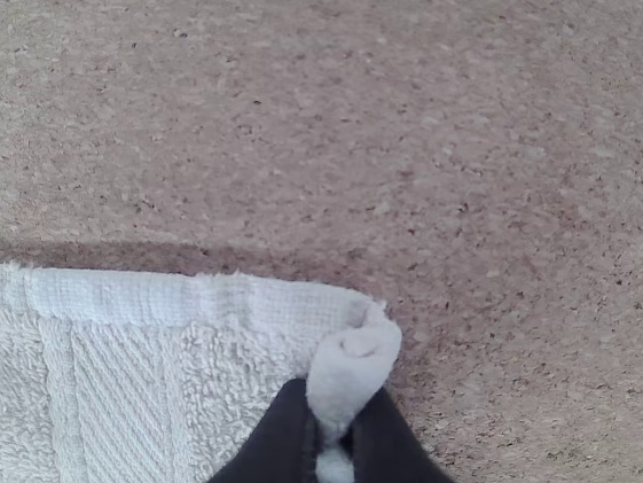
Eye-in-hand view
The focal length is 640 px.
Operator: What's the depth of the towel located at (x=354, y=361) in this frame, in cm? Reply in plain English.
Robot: Close to 9.2 centimeters.
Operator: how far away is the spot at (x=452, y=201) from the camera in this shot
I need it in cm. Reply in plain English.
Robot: About 9.6 centimeters from the camera.
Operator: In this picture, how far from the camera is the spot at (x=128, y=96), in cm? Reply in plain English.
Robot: It's about 9.5 centimeters away.
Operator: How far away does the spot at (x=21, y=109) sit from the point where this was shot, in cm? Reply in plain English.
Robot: The spot at (x=21, y=109) sits about 9.6 centimeters away.
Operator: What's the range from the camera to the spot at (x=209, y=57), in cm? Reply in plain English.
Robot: Its depth is about 9.3 centimeters.
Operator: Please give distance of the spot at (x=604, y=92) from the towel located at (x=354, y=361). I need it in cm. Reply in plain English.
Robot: Roughly 5.9 centimeters in a straight line.
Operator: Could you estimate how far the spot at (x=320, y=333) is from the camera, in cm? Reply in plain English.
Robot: The spot at (x=320, y=333) sits about 9.8 centimeters away.
